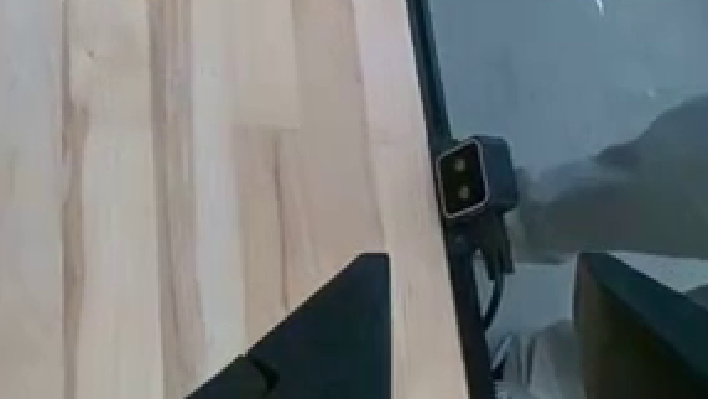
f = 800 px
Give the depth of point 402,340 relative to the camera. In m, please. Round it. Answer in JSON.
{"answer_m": 0.49}

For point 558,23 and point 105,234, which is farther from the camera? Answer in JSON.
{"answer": "point 558,23"}

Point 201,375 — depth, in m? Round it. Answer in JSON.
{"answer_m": 0.43}

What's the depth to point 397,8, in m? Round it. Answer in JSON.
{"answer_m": 0.57}

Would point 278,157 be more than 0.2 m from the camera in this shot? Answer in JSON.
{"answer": true}

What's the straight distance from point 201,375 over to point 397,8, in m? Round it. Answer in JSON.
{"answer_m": 0.29}

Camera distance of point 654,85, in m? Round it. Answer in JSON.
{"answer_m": 2.14}

